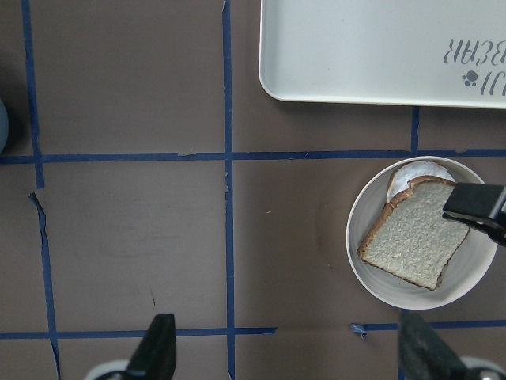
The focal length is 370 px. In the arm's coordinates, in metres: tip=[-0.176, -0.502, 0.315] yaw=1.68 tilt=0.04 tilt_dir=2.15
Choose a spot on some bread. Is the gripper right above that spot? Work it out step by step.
Bread: pixel (412, 243)
Going straight down, the gripper lands at: (257, 212)
Gap right in the image ≈ 0.189 m
Gap up in the image ≈ -0.037 m
Image right, in the arm's axes = (cos(yaw), sin(yaw)) = (cos(1.68), sin(1.68)) = (-0.109, 0.994)
Image up, in the arm's axes = (-sin(yaw), cos(yaw)) = (-0.994, -0.109)
Move = gap right · image right + gap up · image up = 0.189 · (-0.109, 0.994) + (-0.037) · (-0.994, -0.109) = (0.016, 0.192) m
Goal = tip + move = (-0.176, -0.502) + (0.016, 0.192) = (-0.160, -0.310) m
Length of the move = √(0.016² + 0.192²) = 0.193 m
Lined up (within 0.02 m)? 0.193 ≥ 0.02, so no
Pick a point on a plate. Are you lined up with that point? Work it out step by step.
Plate: pixel (470, 263)
Going straight down, the gripper lands at: (257, 212)
Gap right in the image ≈ 0.281 m
Gap up in the image ≈ -0.073 m
Image right, in the arm's axes = (cos(yaw), sin(yaw)) = (cos(1.68), sin(1.68)) = (-0.109, 0.994)
Image up, in the arm's axes = (-sin(yaw), cos(yaw)) = (-0.994, -0.109)
Move = gap right · image right + gap up · image up = 0.281 · (-0.109, 0.994) + (-0.073) · (-0.994, -0.109) = (0.042, 0.287) m
Goal = tip + move = (-0.176, -0.502) + (0.042, 0.287) = (-0.134, -0.215) m
Length of the move = √(0.042² + 0.287²) = 0.290 m
Lined up (within 0.02 m)? 0.290 ≥ 0.02, so no
